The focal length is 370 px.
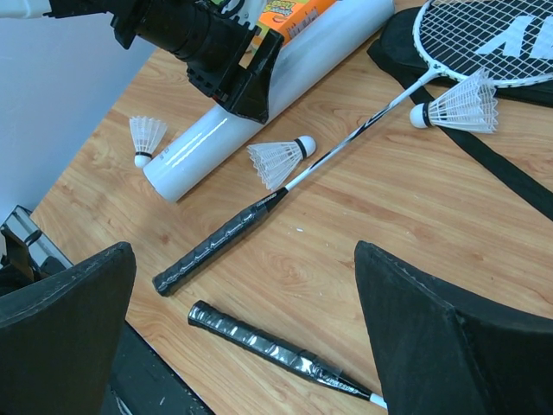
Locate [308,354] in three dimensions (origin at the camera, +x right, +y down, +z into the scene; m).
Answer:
(0.029, 0.136, 0.349)

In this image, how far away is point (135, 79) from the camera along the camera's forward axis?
0.738m

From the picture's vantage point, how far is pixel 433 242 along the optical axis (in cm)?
36.9

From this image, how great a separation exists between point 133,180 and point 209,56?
29.0 centimetres

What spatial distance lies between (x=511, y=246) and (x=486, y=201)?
0.155ft

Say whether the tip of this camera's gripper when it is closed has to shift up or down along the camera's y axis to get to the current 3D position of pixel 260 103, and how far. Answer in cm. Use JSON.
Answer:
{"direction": "up", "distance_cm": 14.4}

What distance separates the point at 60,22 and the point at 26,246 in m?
0.441

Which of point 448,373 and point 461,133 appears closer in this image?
point 448,373

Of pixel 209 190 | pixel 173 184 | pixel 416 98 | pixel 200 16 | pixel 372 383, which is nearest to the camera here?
pixel 372 383

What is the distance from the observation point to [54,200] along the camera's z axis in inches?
26.29

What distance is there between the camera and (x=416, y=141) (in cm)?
42.4

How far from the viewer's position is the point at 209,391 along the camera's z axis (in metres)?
0.387

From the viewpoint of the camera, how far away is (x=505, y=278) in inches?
13.08

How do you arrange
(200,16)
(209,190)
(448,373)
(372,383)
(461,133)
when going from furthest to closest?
(209,190)
(461,133)
(200,16)
(372,383)
(448,373)

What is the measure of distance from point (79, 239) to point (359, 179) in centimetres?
45.7

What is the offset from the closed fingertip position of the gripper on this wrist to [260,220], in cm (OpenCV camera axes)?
(-0.1, -0.1, 29.8)

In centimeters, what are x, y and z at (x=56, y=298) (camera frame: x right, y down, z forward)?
(-5.3, 2.2, 8.5)

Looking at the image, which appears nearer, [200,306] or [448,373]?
[448,373]

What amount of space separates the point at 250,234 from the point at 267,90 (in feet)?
0.576

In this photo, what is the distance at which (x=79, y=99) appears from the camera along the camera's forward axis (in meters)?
0.725

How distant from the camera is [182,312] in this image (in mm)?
444

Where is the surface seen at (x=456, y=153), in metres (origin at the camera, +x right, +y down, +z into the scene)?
(0.186, -0.056, 0.400)

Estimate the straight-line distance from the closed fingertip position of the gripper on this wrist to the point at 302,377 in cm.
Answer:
24.1

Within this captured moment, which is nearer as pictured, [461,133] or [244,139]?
[461,133]

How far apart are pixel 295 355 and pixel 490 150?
278mm

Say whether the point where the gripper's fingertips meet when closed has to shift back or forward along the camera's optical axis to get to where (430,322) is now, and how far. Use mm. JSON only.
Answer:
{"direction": "back", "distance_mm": 58}

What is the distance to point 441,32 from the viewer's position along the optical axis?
45.2 centimetres
